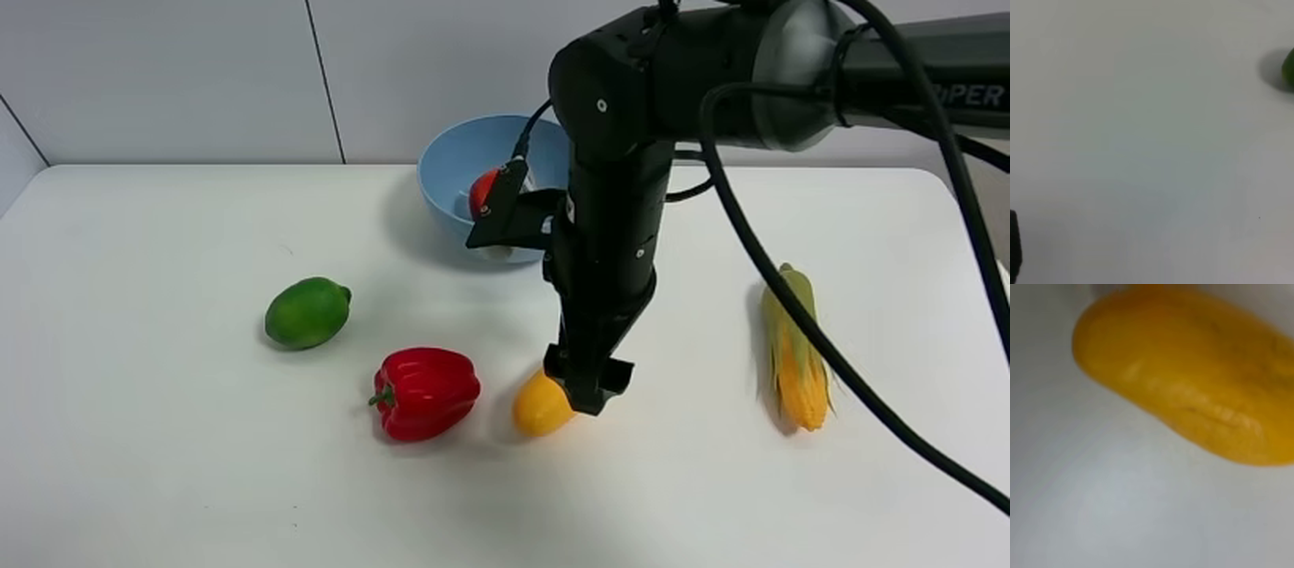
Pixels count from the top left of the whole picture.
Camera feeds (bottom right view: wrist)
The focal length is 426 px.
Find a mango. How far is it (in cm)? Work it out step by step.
Position in the image: (1206, 383)
Edges: (1173, 428), (1245, 312)
Size in pixels = √((1245 - 1173)² + (428 - 312)²) = 137 px
Physical size ≈ 5.7 cm
Depth = focal length × physical size / size in pixels = 426 × 5.7 / 137 = 17.7 cm
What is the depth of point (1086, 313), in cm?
17.3
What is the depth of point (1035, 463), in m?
0.23
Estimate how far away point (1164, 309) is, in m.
0.17
